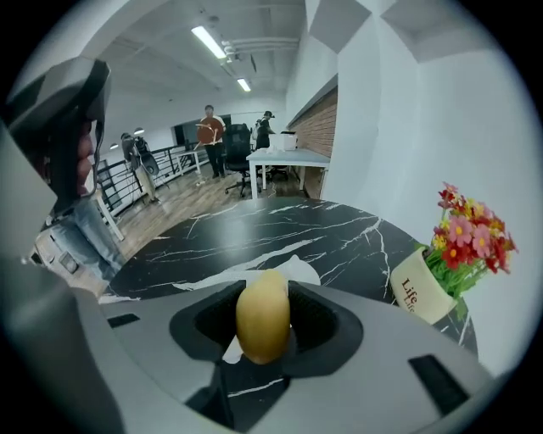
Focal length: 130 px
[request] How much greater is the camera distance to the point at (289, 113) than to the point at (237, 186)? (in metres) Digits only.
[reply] 0.56
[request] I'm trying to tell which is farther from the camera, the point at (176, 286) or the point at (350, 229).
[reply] point at (350, 229)
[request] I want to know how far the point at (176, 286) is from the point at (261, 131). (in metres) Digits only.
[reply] 2.61
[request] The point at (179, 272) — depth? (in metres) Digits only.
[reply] 0.20
